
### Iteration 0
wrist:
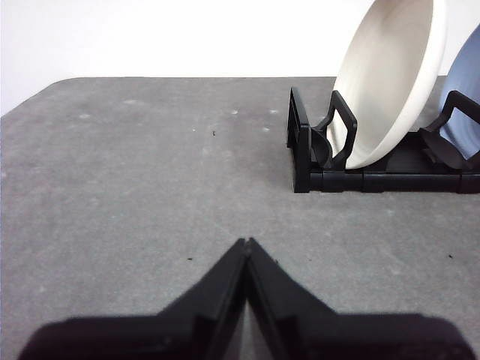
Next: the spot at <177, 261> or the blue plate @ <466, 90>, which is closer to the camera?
The spot at <177, 261>


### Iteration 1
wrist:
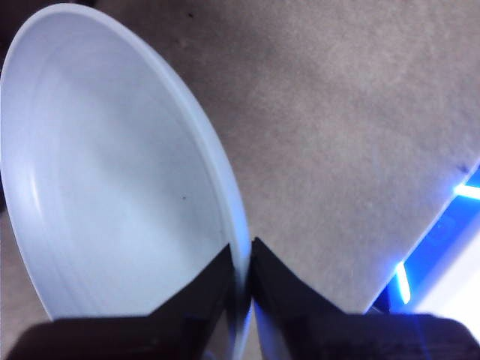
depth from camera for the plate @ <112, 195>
~7.4 inches

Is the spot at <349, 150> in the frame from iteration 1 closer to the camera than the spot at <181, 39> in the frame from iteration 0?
Yes

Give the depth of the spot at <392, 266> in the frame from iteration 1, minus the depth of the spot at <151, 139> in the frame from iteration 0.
-8.1 inches

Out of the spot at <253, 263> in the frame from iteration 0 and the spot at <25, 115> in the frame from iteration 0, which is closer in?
The spot at <253, 263> in the frame from iteration 0

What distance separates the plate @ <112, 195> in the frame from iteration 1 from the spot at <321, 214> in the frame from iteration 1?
~6.5 inches

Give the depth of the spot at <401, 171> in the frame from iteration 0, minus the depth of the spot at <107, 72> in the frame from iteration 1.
8.0 inches

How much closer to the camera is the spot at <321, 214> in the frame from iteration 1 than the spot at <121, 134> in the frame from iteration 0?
8.3 inches

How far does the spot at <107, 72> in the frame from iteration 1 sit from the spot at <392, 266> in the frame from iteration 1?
~9.6 inches

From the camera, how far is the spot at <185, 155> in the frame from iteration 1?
~6.0 inches

